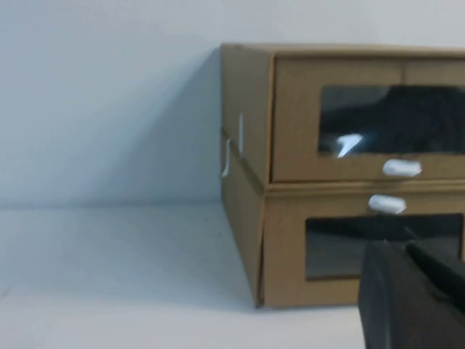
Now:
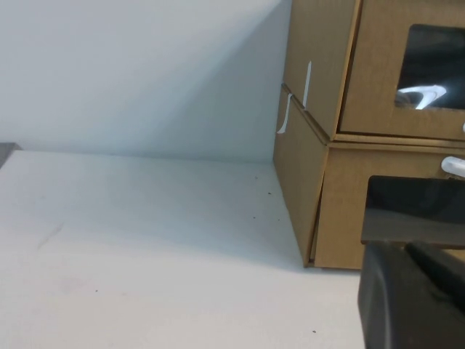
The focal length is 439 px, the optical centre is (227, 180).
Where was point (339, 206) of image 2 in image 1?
[281, 249]
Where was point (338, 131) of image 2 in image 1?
[270, 182]
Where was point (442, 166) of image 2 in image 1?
[369, 205]
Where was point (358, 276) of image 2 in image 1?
[309, 312]
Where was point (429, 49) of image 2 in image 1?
[342, 103]
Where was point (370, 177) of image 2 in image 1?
[306, 220]
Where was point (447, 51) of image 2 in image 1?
[358, 103]
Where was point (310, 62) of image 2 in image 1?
[241, 114]
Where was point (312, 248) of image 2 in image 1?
[261, 291]
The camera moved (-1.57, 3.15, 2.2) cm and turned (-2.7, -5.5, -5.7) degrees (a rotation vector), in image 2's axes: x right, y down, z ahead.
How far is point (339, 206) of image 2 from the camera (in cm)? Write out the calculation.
Same point in image 1: (281, 249)
Lens distortion: small
With the camera's turn undone = (281, 249) rotated by (2.7, 5.5, 5.7) degrees = (318, 236)
Shift in y = 236 − 206 = 30 px
Pixels from centre = 236 − 180 = 56 px
Depth = (focal length × move down − pixels from centre × move ahead) / shift = (439 × 3.15 − 56 × 2.2) / 30 = (1382.85 − 123.2) / 30 = 1259.65 / 30 = 42.0 cm
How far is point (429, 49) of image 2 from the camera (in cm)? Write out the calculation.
Same point in image 1: (342, 103)
Lens distortion: small
With the camera's turn undone = (342, 103) rotated by (2.7, 5.5, 5.7) degrees = (398, 93)
Shift in y = 93 − 49 = 44 px
Pixels from centre = 93 − 180 = -87 px
Depth = (focal length × move down − pixels from centre × move ahead) / shift = (439 × 3.15 − (-87) × 2.2) / 44 = (1382.85 − (-191.4)) / 44 = 1574.25 / 44 = 35.8 cm
